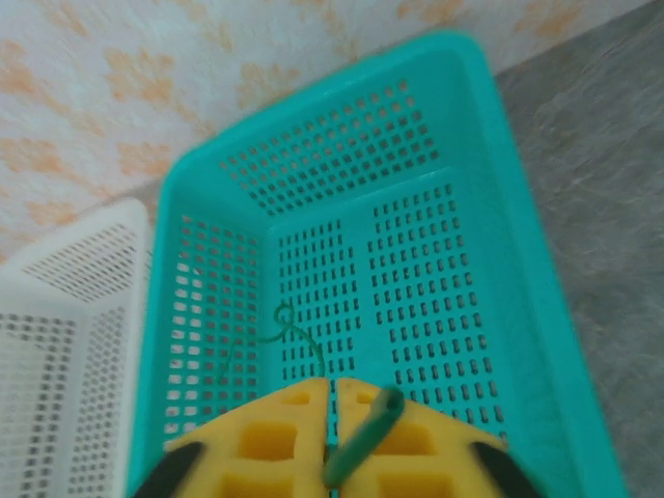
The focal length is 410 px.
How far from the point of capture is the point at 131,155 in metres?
0.371

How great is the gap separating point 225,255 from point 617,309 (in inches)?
11.43

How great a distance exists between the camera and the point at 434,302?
300 mm

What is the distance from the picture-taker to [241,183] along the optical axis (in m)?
0.354

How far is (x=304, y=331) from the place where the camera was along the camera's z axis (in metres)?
0.339

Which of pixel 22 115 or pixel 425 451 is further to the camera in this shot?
pixel 22 115

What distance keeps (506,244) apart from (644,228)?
4.58 inches

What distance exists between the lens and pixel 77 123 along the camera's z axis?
1.087 ft

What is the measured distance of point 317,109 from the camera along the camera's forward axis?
29.4cm

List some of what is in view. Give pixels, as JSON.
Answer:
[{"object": "thin green cable", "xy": [316, 353]}]

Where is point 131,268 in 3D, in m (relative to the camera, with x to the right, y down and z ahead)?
(-0.218, 0.024, 0.429)

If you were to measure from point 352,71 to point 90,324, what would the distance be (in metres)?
0.431

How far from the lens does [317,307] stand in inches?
13.60

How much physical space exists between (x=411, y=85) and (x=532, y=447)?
0.241 meters

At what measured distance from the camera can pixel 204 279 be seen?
32.7 cm

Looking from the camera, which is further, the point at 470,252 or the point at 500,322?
the point at 470,252

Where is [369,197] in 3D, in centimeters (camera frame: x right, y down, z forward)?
(2.9, -4.2, 35.6)

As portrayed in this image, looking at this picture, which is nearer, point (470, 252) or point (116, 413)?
point (470, 252)
